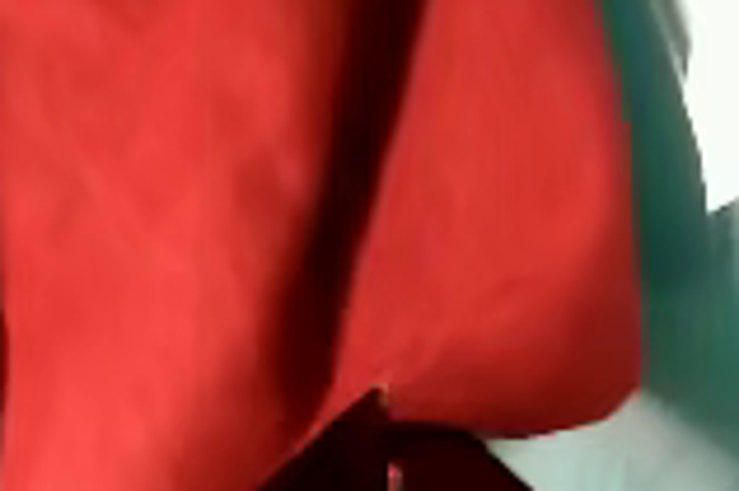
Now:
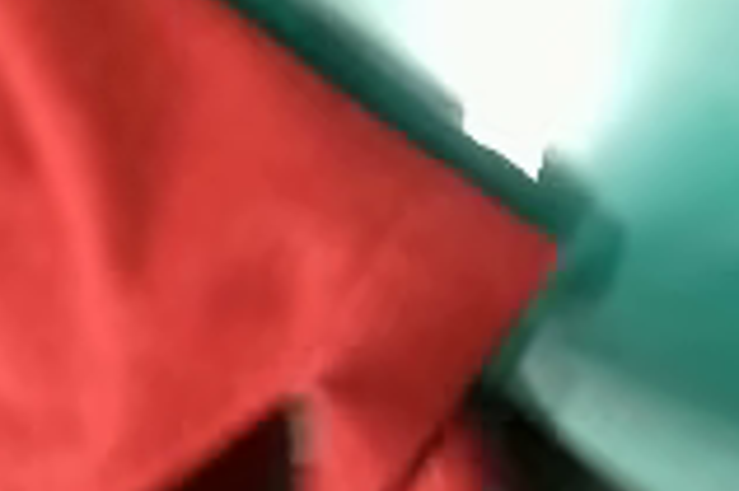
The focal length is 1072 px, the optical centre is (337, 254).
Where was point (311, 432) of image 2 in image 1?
moved
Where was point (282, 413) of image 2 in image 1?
on the gripper
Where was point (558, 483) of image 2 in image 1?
on the gripper
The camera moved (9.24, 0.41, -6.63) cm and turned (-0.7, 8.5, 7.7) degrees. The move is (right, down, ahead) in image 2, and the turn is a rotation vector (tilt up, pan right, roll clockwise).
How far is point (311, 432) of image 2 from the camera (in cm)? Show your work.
Match in image 1: it moved, so can't triangulate
Estimated depth ≈ 15.8 cm
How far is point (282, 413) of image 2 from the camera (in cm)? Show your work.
Match in image 1: it moves with the camera, so can't triangulate
Estimated depth ≈ 15.5 cm
